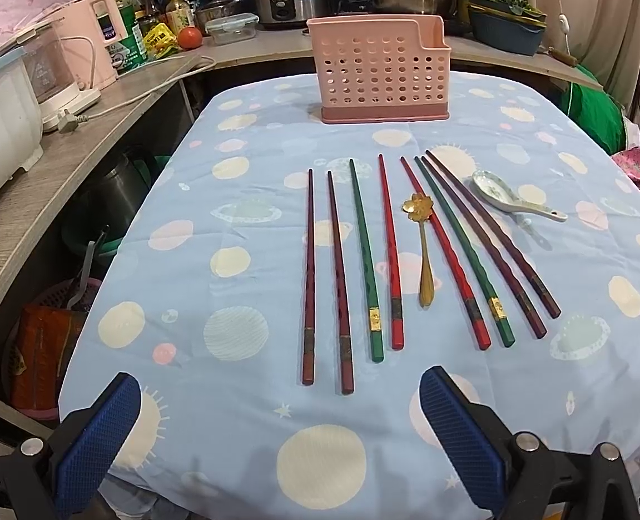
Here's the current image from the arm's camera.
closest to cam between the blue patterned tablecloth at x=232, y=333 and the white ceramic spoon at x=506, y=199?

From the camera's viewpoint, the closer of the blue patterned tablecloth at x=232, y=333 and the white ceramic spoon at x=506, y=199 is the blue patterned tablecloth.

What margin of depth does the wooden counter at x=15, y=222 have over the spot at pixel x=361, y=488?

Relative to the spot at pixel x=361, y=488, the wooden counter at x=15, y=222 is further back by 9.9 cm.

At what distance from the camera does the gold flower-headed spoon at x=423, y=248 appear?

Along the camera's viewing axis, the gold flower-headed spoon at x=423, y=248 is 27.8 cm out.

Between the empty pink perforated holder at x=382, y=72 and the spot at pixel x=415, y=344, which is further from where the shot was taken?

Of the spot at pixel x=415, y=344 and the empty pink perforated holder at x=382, y=72, the camera is farther from the empty pink perforated holder at x=382, y=72.

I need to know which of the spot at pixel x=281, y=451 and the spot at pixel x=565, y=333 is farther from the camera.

Depth comparison of the spot at pixel x=281, y=451 and the spot at pixel x=565, y=333: the farther is the spot at pixel x=565, y=333.

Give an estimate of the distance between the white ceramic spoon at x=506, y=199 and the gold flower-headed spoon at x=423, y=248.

A string stretched from the white ceramic spoon at x=506, y=199 to the gold flower-headed spoon at x=423, y=248 would measure 12.2 cm.

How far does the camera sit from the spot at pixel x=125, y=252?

The picture puts the spot at pixel x=125, y=252 at a depth of 30.8 cm.

